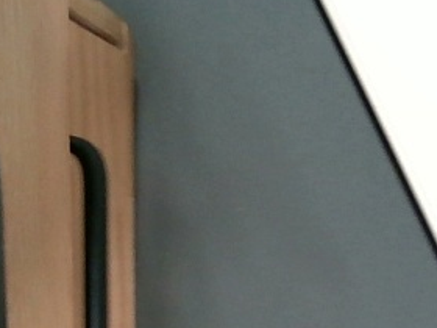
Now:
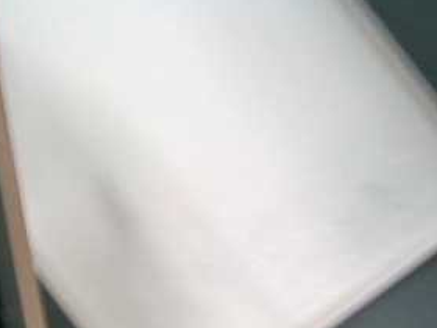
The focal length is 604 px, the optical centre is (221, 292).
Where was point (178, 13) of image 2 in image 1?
out of view
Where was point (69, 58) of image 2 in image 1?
out of view
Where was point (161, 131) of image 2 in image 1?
out of view
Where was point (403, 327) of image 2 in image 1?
out of view
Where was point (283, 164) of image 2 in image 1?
out of view
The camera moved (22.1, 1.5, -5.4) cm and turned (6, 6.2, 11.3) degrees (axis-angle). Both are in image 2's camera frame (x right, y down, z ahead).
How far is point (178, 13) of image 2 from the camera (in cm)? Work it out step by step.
In image 1: out of view, so can't triangulate
Depth ≈ 39.9 cm
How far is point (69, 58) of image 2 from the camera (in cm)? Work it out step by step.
In image 1: out of view, so can't triangulate
Depth ≈ 40.8 cm
